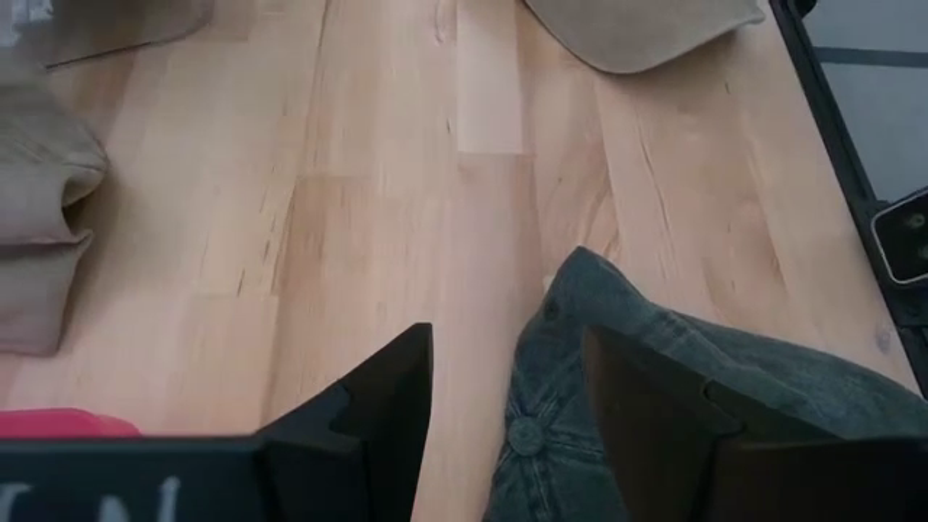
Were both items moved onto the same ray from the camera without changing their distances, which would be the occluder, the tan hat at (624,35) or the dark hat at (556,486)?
The dark hat.
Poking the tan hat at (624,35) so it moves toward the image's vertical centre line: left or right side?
Right.
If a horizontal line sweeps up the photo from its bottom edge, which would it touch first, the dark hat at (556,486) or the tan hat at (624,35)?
The dark hat.
